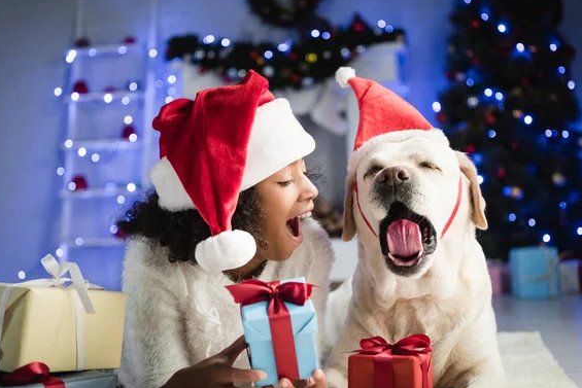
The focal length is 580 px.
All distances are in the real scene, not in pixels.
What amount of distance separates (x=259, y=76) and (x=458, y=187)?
1.83 feet

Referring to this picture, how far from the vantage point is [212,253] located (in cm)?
118

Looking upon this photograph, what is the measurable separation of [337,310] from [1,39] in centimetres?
541

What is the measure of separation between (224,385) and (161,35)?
5.23m

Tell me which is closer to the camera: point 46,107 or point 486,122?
point 486,122

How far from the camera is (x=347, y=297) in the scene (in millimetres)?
2192

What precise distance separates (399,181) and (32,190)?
5.30m

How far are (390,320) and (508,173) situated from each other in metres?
3.36

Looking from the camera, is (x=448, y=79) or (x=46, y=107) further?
(x=46, y=107)

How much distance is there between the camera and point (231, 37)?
5.71 m

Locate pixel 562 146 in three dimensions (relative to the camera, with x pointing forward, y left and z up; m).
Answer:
(4.52, -2.15, 0.37)

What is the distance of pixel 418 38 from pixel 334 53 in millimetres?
909

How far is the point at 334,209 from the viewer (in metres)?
5.10

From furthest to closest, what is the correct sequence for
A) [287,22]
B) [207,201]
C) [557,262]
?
[287,22] → [557,262] → [207,201]

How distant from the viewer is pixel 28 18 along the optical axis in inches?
237

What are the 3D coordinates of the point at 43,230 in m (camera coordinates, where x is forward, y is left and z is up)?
(5.72, 2.44, -0.36)

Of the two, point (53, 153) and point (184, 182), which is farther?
point (53, 153)

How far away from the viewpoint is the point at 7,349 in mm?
1221

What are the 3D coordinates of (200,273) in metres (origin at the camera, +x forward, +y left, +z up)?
(1.39, 0.22, -0.19)

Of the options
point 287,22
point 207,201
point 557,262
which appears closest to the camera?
point 207,201

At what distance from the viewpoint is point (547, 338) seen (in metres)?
2.35

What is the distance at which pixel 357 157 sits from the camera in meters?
1.53

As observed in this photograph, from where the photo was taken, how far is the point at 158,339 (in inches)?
52.7
